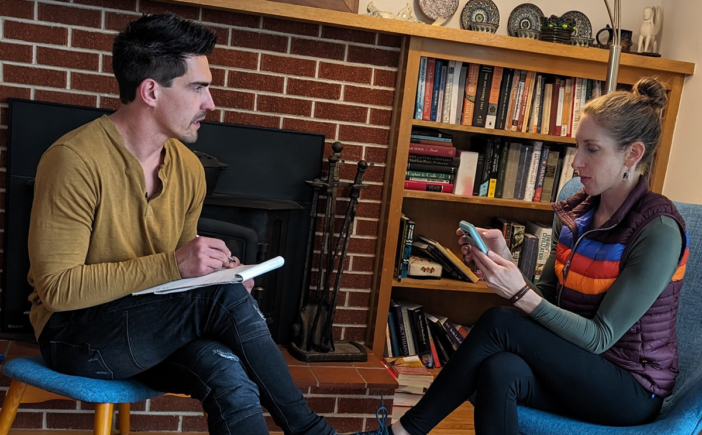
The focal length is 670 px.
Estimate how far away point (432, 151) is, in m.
2.605
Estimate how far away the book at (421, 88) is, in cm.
253.5
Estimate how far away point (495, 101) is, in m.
2.607
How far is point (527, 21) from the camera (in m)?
2.705
